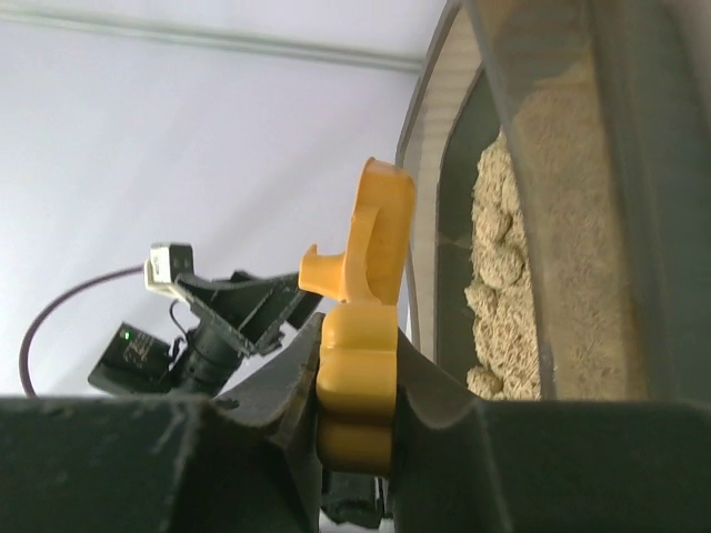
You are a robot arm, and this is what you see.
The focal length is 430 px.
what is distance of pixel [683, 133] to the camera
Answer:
0.188 meters
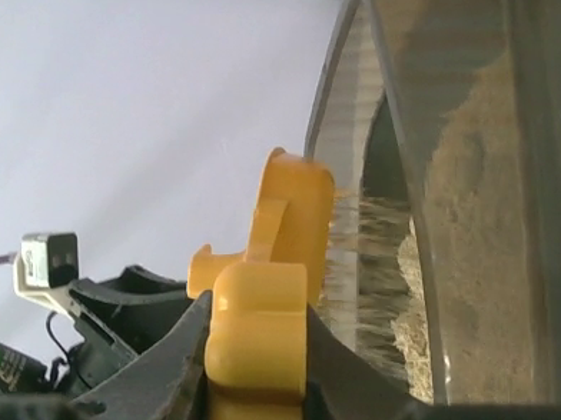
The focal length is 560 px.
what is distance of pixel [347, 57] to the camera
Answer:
0.322 meters
